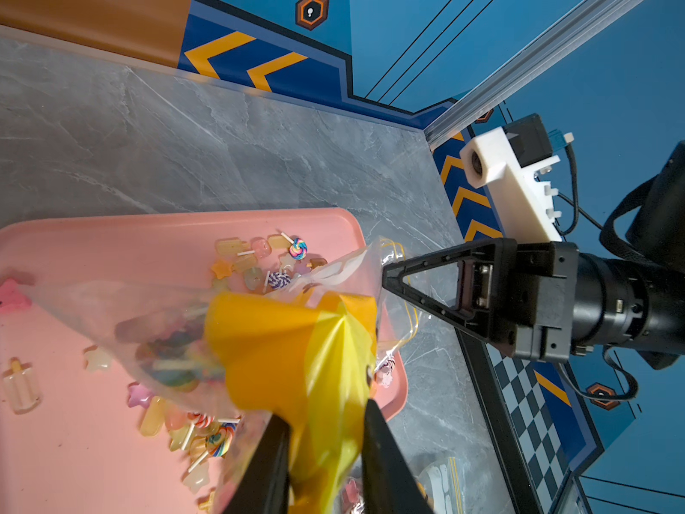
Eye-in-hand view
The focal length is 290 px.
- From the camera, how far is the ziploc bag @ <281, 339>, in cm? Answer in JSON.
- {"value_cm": 7.9}
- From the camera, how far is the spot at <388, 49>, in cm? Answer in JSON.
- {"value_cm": 45.6}
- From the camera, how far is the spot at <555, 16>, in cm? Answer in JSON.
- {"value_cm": 51.1}
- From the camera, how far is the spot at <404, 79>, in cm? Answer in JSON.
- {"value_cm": 53.5}
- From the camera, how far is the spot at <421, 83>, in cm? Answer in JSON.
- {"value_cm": 56.2}
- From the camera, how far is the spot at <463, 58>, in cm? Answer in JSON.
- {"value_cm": 53.5}
